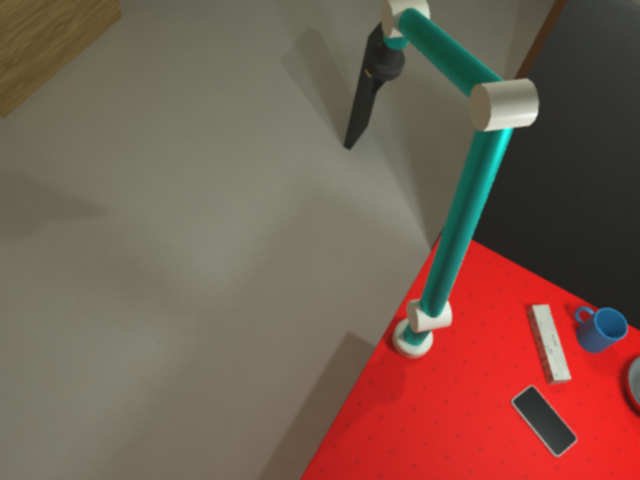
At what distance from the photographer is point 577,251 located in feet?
6.68

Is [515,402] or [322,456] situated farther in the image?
[515,402]

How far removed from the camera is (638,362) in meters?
1.56

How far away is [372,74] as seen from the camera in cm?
143.0

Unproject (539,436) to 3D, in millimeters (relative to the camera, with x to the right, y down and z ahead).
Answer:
(515, 461, 1471)

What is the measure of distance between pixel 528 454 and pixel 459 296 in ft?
1.35

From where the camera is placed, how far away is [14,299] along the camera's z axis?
2.19 m

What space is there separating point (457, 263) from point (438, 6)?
2.33m

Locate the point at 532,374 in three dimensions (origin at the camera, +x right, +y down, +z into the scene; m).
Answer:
(0.526, 0.333, 1.552)

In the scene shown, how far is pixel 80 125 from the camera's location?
258.2 centimetres

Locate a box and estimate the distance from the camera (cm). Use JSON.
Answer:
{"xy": [548, 344], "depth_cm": 155.7}

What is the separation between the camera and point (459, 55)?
3.475 ft

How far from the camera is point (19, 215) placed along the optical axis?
235.1 centimetres

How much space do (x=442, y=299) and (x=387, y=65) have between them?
53.5cm

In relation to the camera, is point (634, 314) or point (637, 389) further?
point (634, 314)

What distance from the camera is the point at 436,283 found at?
128.5 cm

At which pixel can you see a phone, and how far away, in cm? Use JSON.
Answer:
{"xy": [544, 421], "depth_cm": 148.9}

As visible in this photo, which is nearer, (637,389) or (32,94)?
(637,389)

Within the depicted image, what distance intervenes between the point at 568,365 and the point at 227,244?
1303 mm
